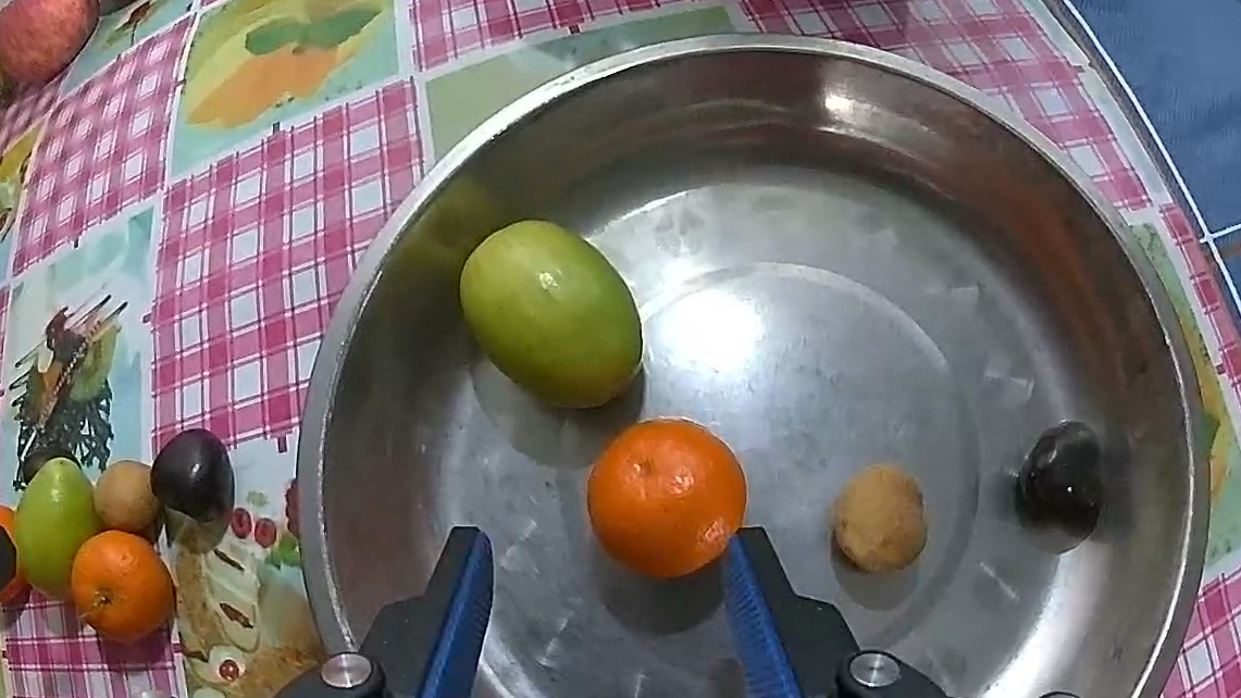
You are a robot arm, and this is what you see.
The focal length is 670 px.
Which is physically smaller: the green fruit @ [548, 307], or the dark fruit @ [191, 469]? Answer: the dark fruit
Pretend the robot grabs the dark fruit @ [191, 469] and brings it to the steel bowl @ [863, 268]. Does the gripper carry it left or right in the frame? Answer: right
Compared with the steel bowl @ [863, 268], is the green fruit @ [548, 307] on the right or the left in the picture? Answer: left
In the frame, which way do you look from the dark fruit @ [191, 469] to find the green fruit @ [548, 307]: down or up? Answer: up
